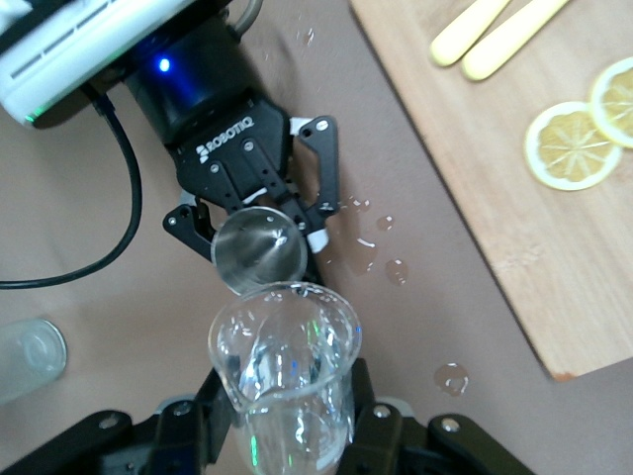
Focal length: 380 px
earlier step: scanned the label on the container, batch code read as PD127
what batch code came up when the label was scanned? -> it was PD127
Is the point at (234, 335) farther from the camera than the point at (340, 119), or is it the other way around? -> point at (340, 119)
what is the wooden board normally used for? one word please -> cutting
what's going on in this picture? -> a robot gripper holds a small metal cup by the rim of a clear glass container, next to a wooden board with lemon slices on it.
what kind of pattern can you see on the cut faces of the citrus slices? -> they have segments spreading out from the center like spokes.
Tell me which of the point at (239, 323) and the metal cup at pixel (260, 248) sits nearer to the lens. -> point at (239, 323)
